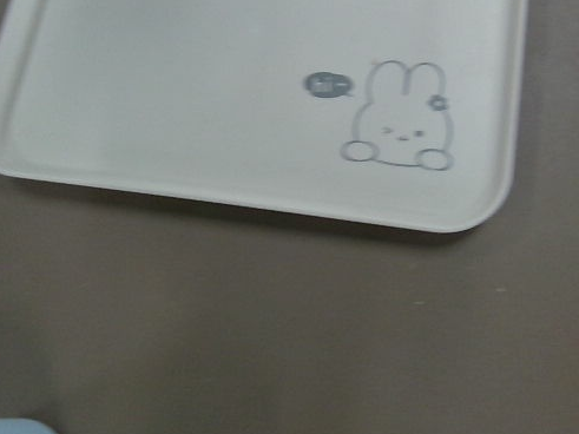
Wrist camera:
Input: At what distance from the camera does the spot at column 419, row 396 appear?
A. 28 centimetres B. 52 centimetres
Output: A
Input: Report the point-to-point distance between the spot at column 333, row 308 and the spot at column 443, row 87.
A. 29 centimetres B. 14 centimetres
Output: B
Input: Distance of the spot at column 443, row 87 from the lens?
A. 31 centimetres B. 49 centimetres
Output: A
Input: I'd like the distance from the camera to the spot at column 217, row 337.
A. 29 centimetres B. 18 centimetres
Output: A
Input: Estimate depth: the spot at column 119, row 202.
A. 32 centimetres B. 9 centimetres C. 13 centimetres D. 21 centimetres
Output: A
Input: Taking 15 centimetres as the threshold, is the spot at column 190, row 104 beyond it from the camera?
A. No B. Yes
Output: B
